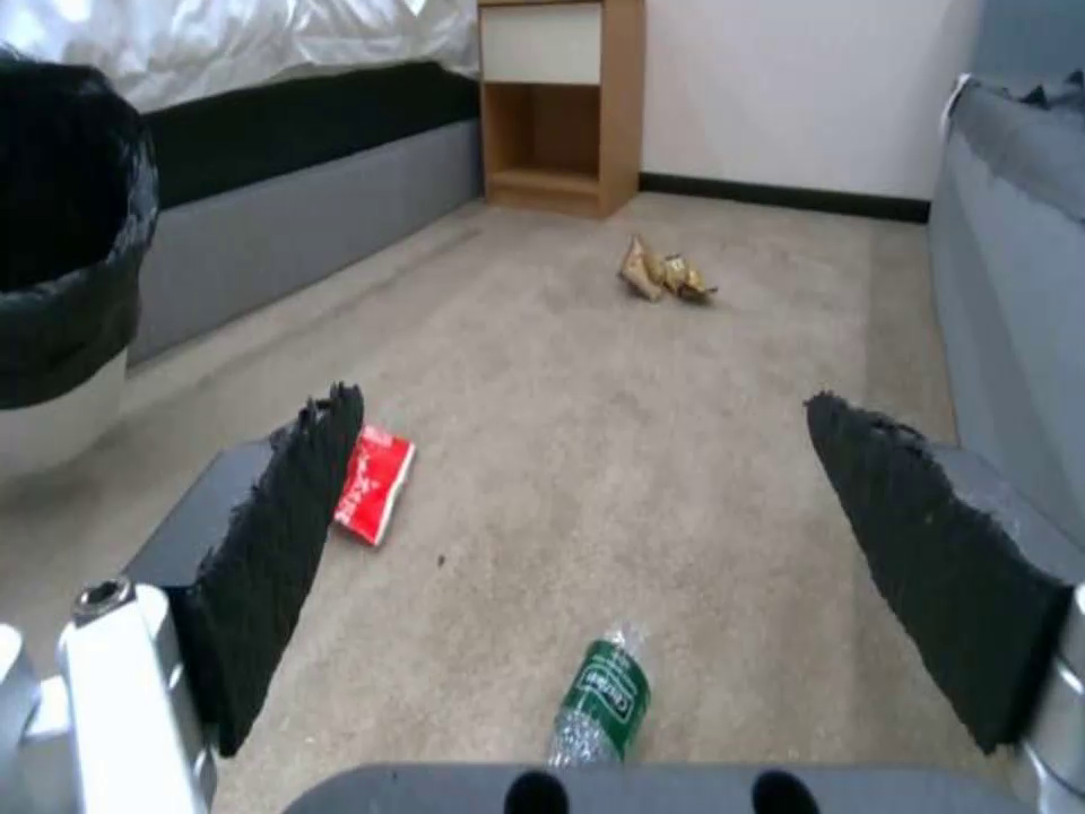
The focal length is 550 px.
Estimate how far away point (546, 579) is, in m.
0.597
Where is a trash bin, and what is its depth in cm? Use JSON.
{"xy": [77, 150], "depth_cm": 58.4}
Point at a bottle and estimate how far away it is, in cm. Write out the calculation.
Location: (605, 704)
Edge pixels: (570, 687), (642, 719)
Span in pixels = √((642 - 570)² + (719 - 687)²) = 79 px
Physical span ≈ 6.0 cm
Distance = focal length × physical span / span in pixels = 550 × 6.0 / 79 = 41.8 cm
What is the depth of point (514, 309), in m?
1.142
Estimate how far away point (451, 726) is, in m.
0.475
